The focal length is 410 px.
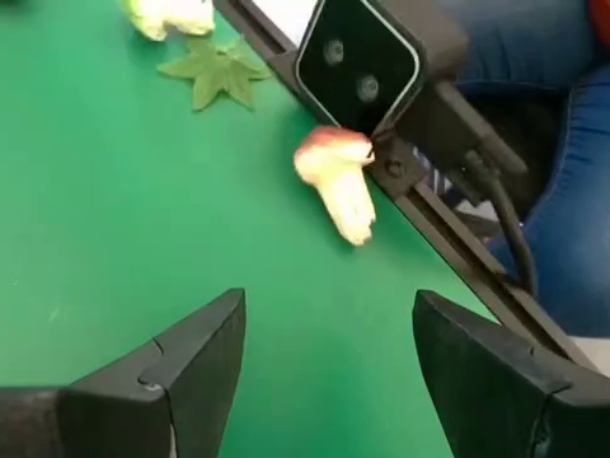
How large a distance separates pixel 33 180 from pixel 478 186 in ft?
0.481

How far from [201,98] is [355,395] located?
120 millimetres

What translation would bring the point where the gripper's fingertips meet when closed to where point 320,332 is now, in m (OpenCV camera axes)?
(-0.003, 0.013, 0.022)

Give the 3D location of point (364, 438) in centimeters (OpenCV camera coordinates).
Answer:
(1.7, 6.2, 12.1)

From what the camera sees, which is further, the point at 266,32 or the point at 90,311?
the point at 266,32

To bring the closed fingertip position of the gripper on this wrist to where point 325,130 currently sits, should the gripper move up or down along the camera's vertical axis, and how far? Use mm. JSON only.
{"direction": "up", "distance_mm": 55}

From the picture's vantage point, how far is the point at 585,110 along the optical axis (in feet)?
1.631

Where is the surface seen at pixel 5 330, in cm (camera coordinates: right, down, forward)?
(-8.1, 2.7, 10.8)

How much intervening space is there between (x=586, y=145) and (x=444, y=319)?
477 mm

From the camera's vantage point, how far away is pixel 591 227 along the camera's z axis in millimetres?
375

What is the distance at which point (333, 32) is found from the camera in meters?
0.139

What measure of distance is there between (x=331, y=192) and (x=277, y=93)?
5.6 cm

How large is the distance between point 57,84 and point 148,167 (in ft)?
0.155

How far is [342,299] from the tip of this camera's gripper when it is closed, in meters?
0.030

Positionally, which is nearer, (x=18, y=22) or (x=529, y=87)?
(x=18, y=22)

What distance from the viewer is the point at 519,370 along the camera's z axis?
6.5cm

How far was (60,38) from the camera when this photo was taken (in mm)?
156

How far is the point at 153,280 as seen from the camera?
0.125m

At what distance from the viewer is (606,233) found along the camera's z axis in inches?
14.52

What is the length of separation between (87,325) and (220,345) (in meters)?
0.060

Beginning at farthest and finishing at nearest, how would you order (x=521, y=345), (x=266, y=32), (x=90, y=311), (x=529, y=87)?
(x=529, y=87) → (x=266, y=32) → (x=90, y=311) → (x=521, y=345)

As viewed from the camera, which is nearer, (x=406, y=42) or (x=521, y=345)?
(x=521, y=345)

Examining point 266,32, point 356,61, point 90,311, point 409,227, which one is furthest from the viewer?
point 266,32

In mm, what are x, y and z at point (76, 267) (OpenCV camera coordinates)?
(-68, 12, 121)

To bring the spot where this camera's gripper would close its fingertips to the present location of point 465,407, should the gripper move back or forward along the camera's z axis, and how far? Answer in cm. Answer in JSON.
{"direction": "back", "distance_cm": 2.9}

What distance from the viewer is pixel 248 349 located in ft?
0.405

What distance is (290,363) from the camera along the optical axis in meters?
0.125
